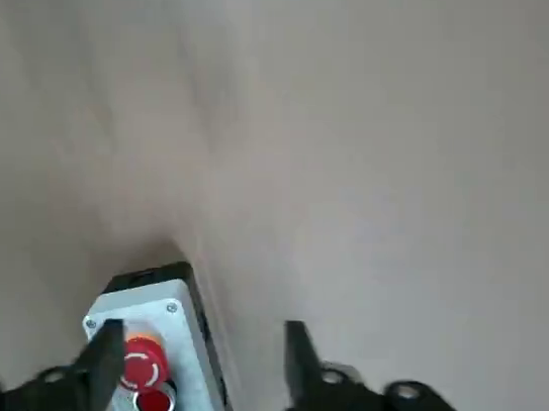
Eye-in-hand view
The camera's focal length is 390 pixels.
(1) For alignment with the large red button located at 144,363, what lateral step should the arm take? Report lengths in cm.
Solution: 4.7 cm left.
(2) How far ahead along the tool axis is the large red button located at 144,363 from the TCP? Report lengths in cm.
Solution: 8.9 cm.
